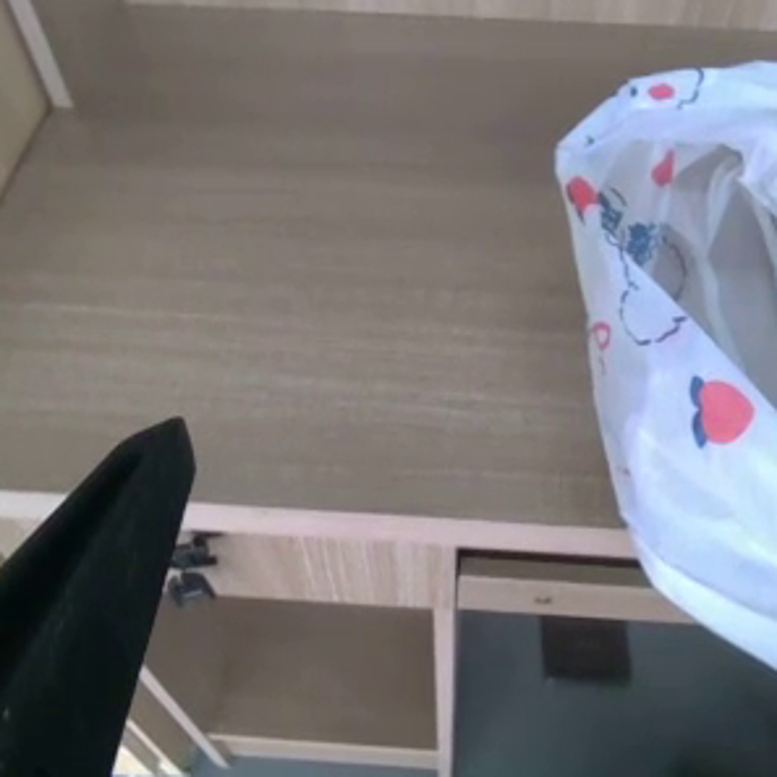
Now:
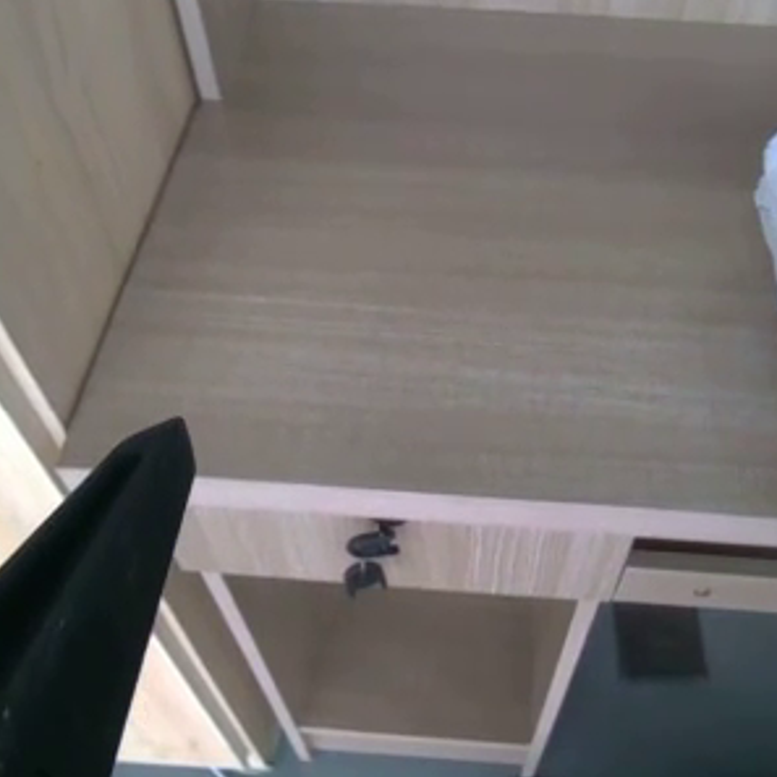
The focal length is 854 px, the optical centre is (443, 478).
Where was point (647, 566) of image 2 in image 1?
[480, 575]
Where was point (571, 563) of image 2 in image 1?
[402, 573]
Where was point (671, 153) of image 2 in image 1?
[521, 155]
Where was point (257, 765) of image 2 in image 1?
[172, 772]
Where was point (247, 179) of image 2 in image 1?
[88, 188]
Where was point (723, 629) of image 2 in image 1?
[648, 631]
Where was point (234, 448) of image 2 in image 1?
[39, 460]
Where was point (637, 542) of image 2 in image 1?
[460, 552]
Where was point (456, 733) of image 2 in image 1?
[365, 739]
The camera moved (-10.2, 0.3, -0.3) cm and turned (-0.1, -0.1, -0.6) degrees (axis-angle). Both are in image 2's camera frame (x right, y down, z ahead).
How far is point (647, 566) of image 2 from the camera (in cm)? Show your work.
In image 1: (480, 575)
Lens distortion: small
With the camera's turn undone = (480, 575) rotated by (0.1, 0.1, 0.6) degrees = (480, 574)
Parallax in x = 480 - 647 = -167 px
Pixels from centre = 480 - 443 = 37 px
Depth = (focal length · move right - pixels from centre · move ahead) / parallax = (854 · (-10.2) - 37 · (-0.3)) / (-167) = (-8710.8 - (-11.1)) / (-167) = -8699.7 / (-167) = 52.1 cm
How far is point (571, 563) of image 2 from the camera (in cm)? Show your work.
In image 1: (402, 573)
Lens distortion: small
With the camera's turn undone = (402, 573) rotated by (0.1, 0.1, 0.6) degrees = (403, 571)
Parallax in x = 403 - 571 = -168 px
Pixels from centre = 403 - 443 = -40 px
Depth = (focal length · move right - pixels from centre · move ahead) / parallax = (854 · (-10.2) - (-40) · (-0.3)) / (-168) = (-8710.8 - 12) / (-168) = -8722.8 / (-168) = 51.9 cm
